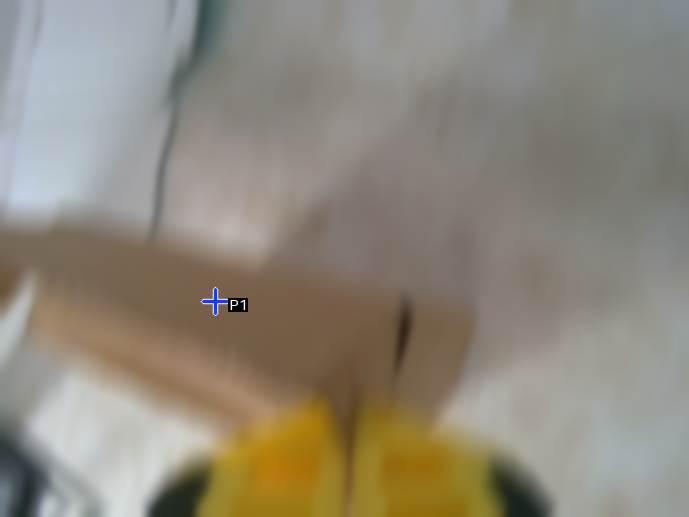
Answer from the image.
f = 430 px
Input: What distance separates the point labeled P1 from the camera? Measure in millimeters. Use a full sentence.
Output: The distance from the camera to the point labeled P1 is 98 millimetres.
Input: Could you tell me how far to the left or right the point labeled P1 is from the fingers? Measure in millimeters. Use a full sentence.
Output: I need to move sideways to line up with the point labeled P1, and the move is 30 millimetres to the left.
